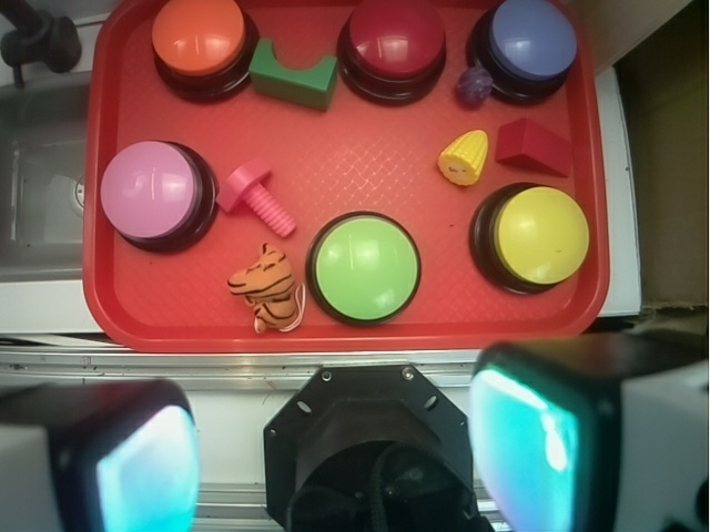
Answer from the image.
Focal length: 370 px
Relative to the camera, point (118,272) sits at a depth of 28.2 centimeters.
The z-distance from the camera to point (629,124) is 30.2 centimeters.
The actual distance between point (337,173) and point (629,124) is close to 26.6 centimeters.
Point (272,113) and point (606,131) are 28.7 centimeters apart.
